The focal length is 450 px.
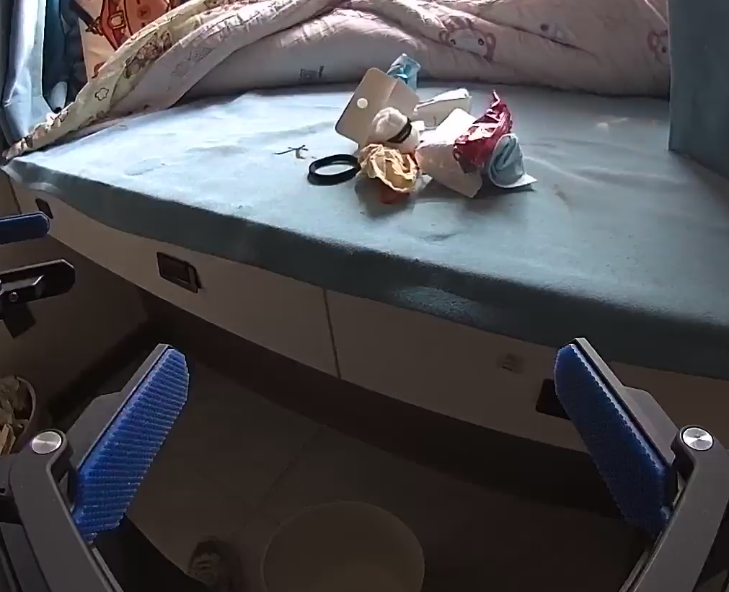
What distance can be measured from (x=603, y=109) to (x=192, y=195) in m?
0.57

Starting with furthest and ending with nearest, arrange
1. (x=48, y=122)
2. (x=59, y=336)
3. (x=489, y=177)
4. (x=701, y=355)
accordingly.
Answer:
(x=59, y=336)
(x=48, y=122)
(x=489, y=177)
(x=701, y=355)

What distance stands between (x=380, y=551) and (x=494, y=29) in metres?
0.96

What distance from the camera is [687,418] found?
0.899 feet

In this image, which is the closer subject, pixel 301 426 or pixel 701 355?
pixel 701 355

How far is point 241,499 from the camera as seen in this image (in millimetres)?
952

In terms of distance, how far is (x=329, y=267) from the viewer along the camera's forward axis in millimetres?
322

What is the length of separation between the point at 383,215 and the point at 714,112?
37.4 cm

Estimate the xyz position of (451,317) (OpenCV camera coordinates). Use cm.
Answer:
(5.4, 1.4, 27.6)

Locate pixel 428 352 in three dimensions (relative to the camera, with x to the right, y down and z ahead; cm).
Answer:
(5.3, 4.8, 36.6)

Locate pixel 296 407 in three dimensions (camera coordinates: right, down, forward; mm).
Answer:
(-176, 297, 1140)

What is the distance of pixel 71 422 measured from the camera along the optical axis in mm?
1102

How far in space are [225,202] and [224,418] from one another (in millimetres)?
903

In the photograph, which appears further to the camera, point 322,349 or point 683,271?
point 322,349

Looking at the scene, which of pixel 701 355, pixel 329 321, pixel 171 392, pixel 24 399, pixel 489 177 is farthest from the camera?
pixel 24 399

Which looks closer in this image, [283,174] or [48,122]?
[283,174]

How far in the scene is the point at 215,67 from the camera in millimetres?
724

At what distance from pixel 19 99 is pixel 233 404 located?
3.072 ft

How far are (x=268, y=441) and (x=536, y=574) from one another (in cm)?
71.0

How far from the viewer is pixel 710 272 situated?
9.54 inches

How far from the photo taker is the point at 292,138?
0.51m

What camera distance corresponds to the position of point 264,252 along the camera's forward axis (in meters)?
0.35

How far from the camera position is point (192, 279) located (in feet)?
1.61
